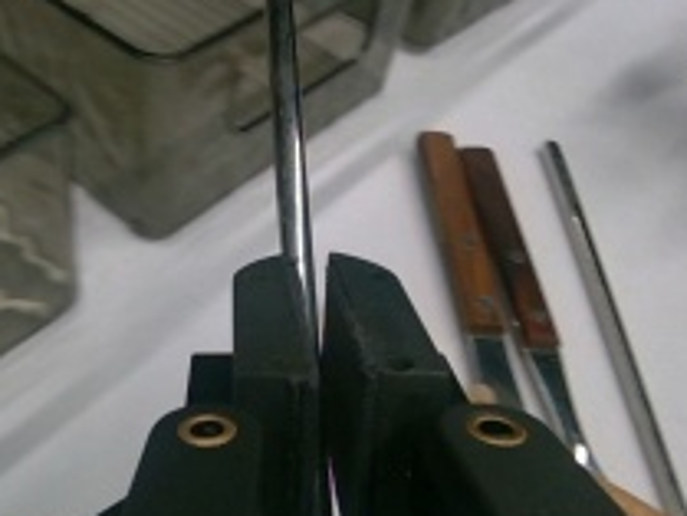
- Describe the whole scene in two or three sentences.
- A dark gripper with two jaws is closed around or lined up with a thin, shiny metal rod. To the right, two utensils with riveted brown wooden handles and metal ends lie beside another thin metal rod on a white surface. Translucent greyish plastic containers sit at the upper left.
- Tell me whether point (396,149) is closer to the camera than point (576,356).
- No
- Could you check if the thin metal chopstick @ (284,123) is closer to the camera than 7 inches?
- Yes
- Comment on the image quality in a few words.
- Soft, slightly blurry and low resolution.
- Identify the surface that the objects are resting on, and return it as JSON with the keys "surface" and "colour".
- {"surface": "smooth, flat surface", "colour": "white"}
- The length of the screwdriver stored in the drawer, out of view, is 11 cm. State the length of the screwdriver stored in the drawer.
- The screwdriver stored in the drawer is 11 cm long.
